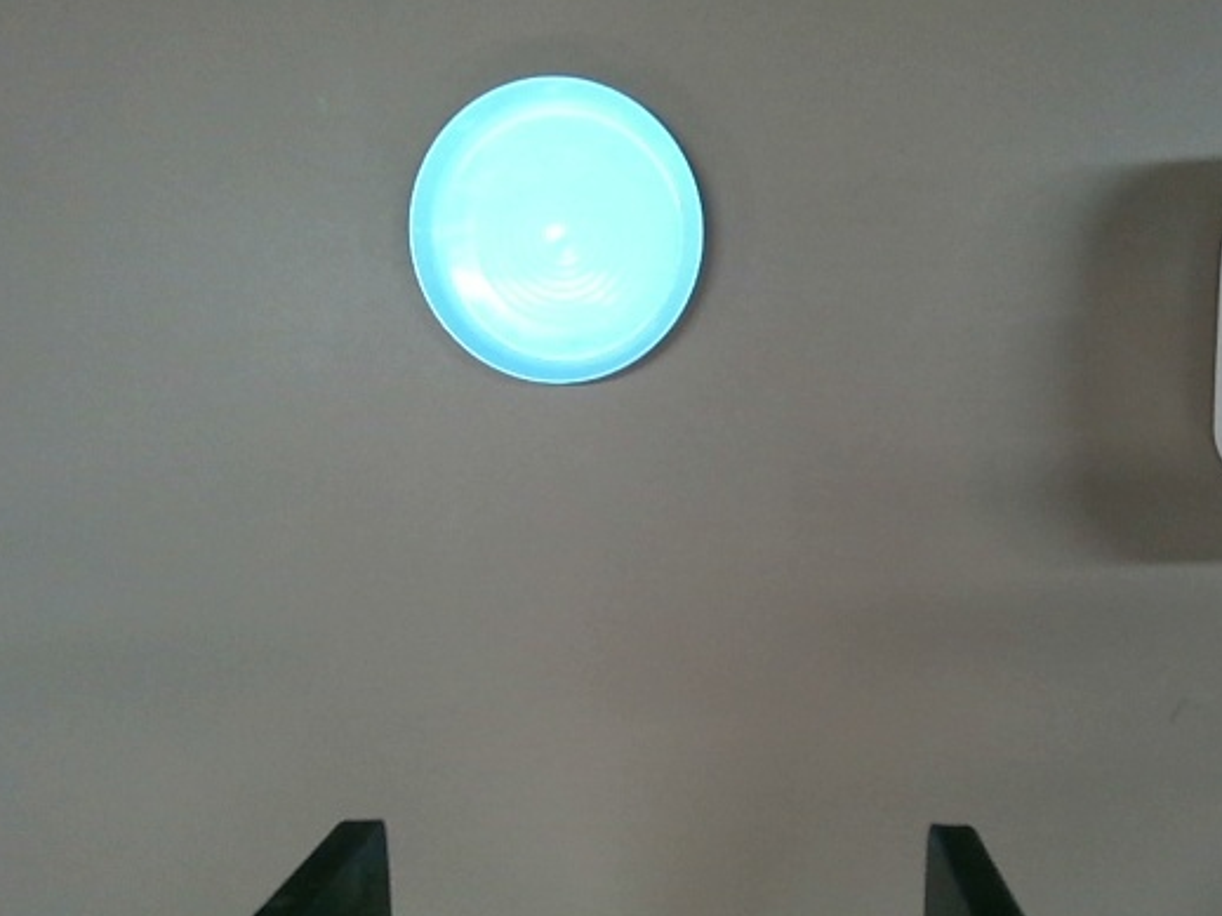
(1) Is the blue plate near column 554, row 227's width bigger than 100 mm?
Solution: yes
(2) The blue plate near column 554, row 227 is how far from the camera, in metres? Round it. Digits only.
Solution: 0.58
